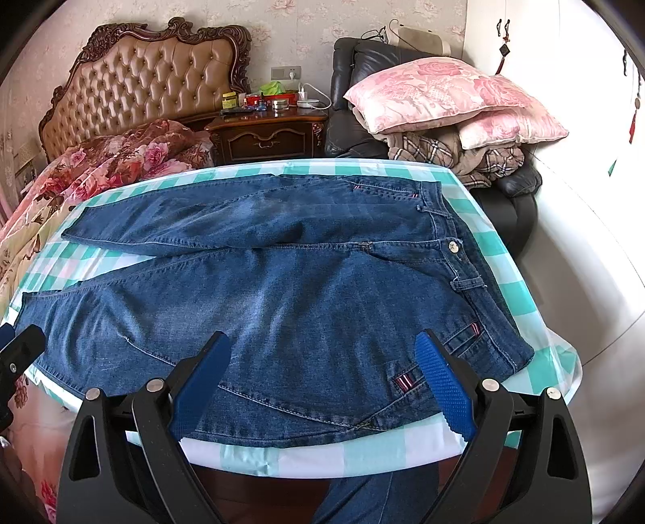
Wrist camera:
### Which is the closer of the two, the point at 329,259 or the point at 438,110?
The point at 329,259

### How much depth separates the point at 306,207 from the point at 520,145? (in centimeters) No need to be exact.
Roughly 28 centimeters

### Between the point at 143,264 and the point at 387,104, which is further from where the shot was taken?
The point at 387,104

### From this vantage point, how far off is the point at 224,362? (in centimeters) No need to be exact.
Roughly 10 centimeters

